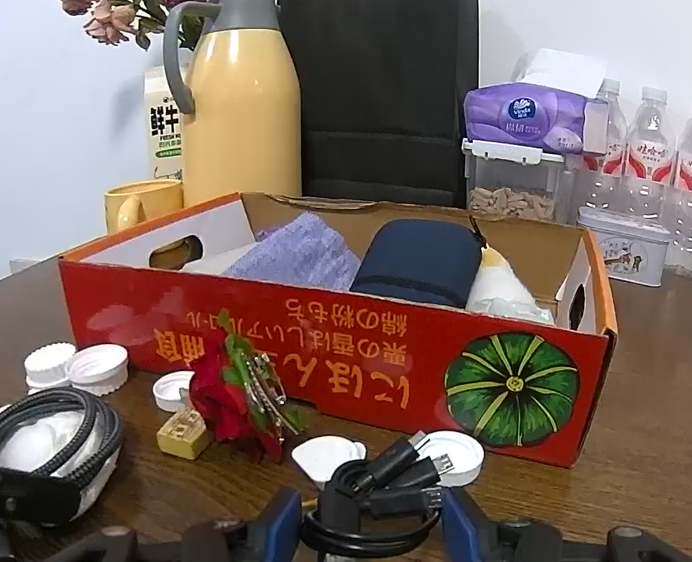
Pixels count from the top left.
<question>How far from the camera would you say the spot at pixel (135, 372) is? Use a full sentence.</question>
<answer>The range from the camera to the spot at pixel (135, 372) is 30.3 cm.</answer>
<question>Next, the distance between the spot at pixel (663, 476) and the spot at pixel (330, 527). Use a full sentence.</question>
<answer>Taking depth into account, the spot at pixel (663, 476) and the spot at pixel (330, 527) are 18.3 cm apart.</answer>
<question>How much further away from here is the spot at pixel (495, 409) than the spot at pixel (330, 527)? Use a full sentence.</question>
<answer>Measured from the camera, the spot at pixel (495, 409) sits behind the spot at pixel (330, 527) by 9.5 cm.</answer>
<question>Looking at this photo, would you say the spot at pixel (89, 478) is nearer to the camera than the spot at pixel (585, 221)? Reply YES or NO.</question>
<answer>YES</answer>
